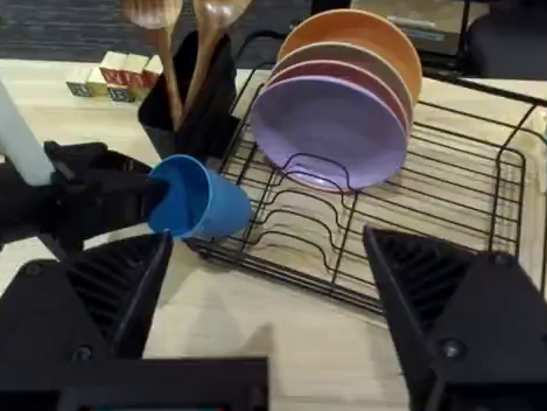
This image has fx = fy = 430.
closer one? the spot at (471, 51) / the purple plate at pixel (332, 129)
The purple plate at pixel (332, 129).
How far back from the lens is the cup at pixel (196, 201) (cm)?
About 42.8 centimetres.
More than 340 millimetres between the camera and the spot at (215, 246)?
Yes.
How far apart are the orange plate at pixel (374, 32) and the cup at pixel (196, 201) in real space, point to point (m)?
About 0.272 metres.
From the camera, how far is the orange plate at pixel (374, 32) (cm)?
About 47.4 centimetres.
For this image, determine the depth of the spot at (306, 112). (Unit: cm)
About 47.1 centimetres.
